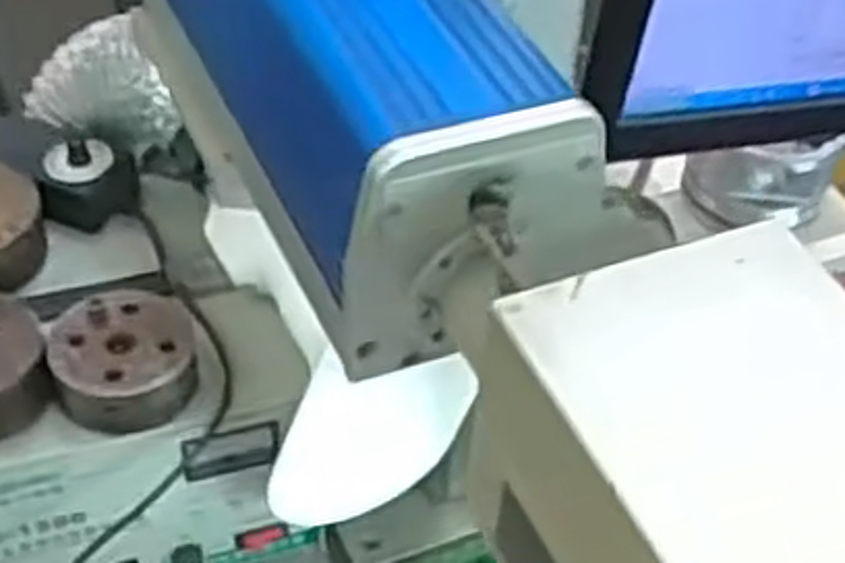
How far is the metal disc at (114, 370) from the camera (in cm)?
66.3
